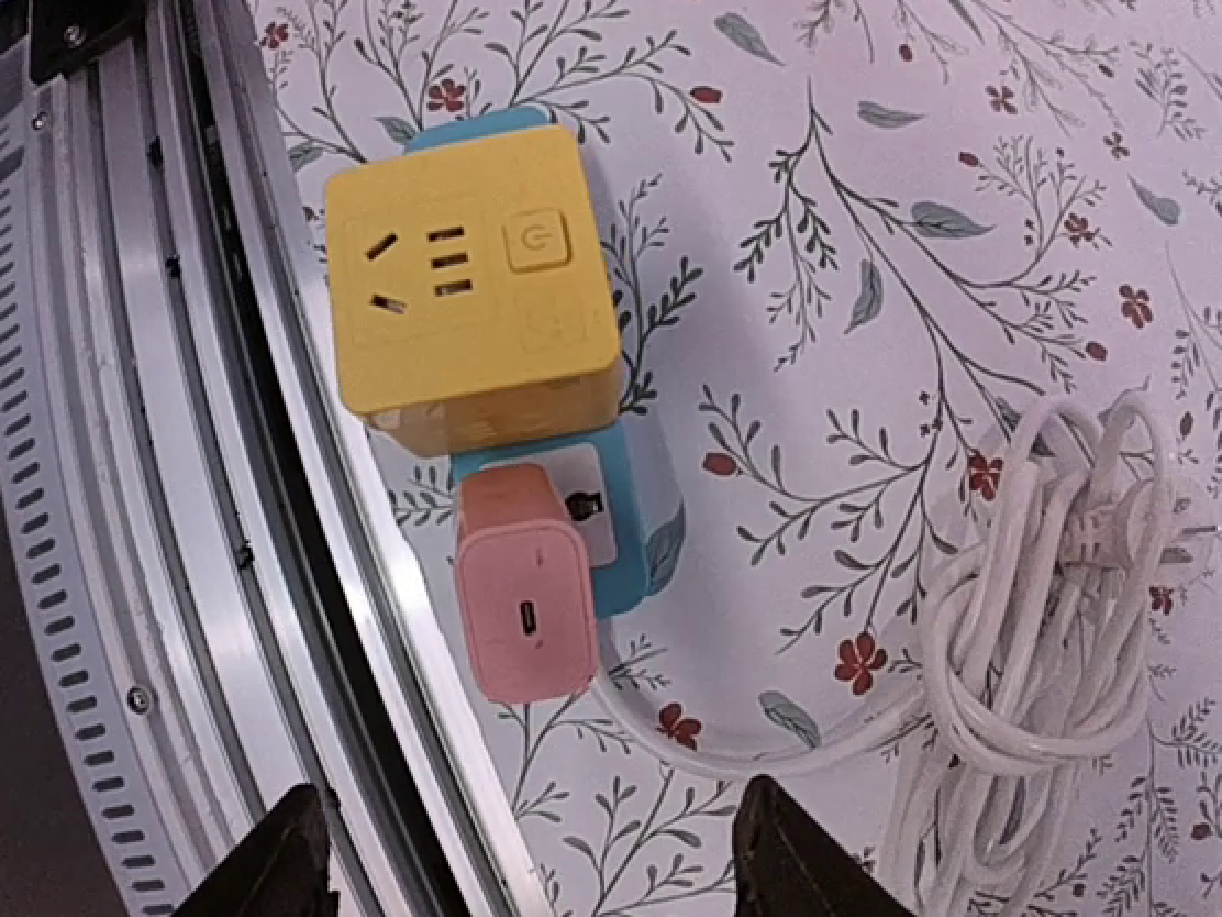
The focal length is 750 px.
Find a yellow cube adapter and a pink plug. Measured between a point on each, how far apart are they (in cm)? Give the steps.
Yellow cube adapter: pixel (478, 337), depth ≈ 15.1 cm
Pink plug: pixel (521, 559), depth ≈ 15.0 cm
Offset across the image ≈ 4.6 cm
Depth offset = 15.1 - 15.0 = 0.1 cm
Total distance = √(offset across the image² + depth offset²) = √(4.6² + 0.1²) = 4.6 cm
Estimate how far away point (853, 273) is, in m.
0.230
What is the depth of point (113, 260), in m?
0.282
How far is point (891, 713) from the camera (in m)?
0.197
